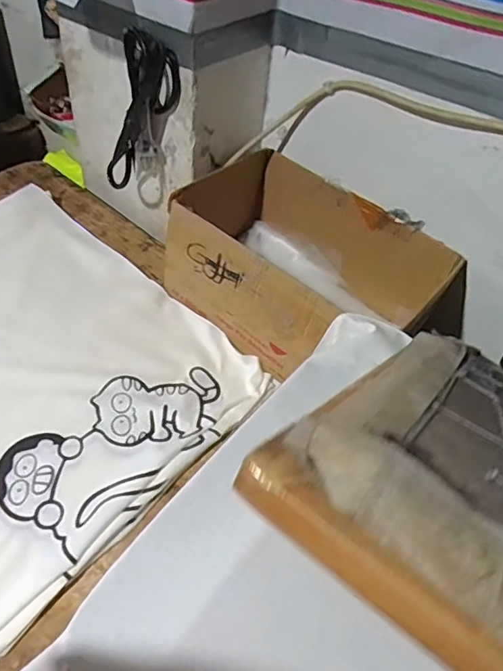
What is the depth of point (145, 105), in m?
0.766
